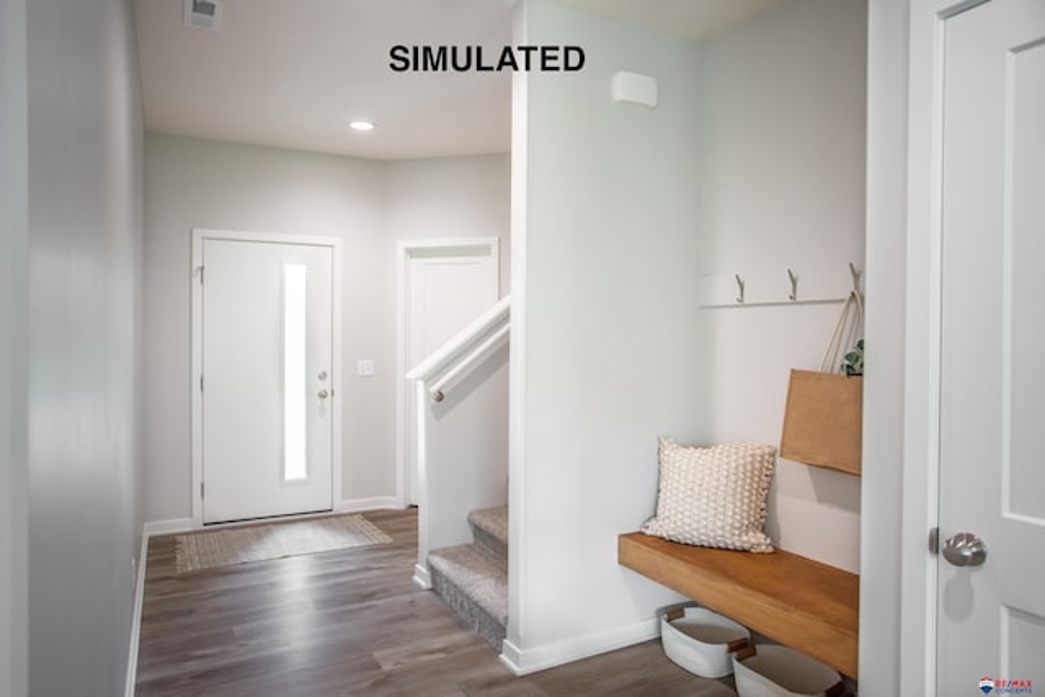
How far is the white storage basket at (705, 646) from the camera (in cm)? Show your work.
Edges: (659, 619), (732, 657)
Actual size ~ 33.7 cm
Size in pixels = sqrt((732 - 659)**2 + (657 - 619)**2) = 82 px
Focal length ~ 670 px
Depth = focal length * actual size / size in pixels = 670 * 33.7 / 82 = 275.4 cm
